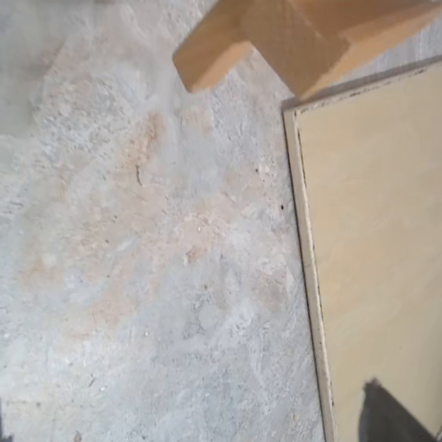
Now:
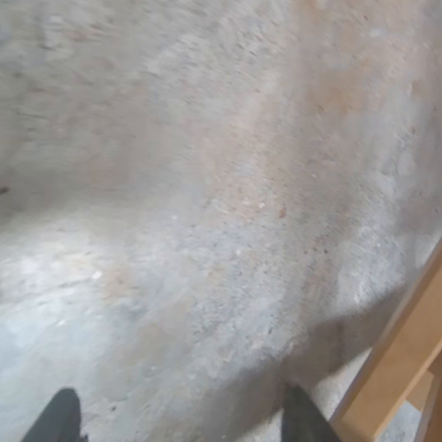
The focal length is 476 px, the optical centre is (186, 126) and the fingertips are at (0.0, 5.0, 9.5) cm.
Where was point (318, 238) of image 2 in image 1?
[130, 433]
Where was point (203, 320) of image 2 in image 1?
out of view
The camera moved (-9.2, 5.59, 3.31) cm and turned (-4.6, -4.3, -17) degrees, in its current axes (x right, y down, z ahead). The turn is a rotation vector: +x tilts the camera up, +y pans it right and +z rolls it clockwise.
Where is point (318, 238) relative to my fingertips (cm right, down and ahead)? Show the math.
Match in image 1: (130, 433)
Lens distortion: small
Without the rotation = (130, 433) rotated by (4.6, 4.3, 17) degrees = (90, 356)
Disparity in x = 90 − 318 = -228 px
Pixels from centre = 90 − 186 = -96 px
Depth = (focal length × move right − pixels from centre × move ahead) ÷ disparity = (476 × (-9.2) − (-96) × 3.31) ÷ (-228) = (-4379.2 − (-317.76)) ÷ (-228) = -4061.44 ÷ (-228) = 17.8 cm
Right of the camera ≈ 4.9 cm
Down from the camera ≈ 3.9 cm
From the fingertips = (right, down, depth) − fingertips = (4.9, 3.9, 17.8) − (0.0, 5.0, 9.5) = (4.9, -1.1, 8.3) cm
Between the fingers? no
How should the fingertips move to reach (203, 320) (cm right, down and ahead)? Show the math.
Match in image 1: out of view, so can't triangulate
Depth by eye ≈ 15.4 cm
Right of the camera ≈ 0.5 cm
Down from the camera ≈ 5.8 cm
From the fingertips = (right, down, depth) − fingertips = (0.5, 5.8, 15.4) − (0.0, 5.0, 9.5) = (0.5, 0.8, 5.9) cm
Between the fingers? no
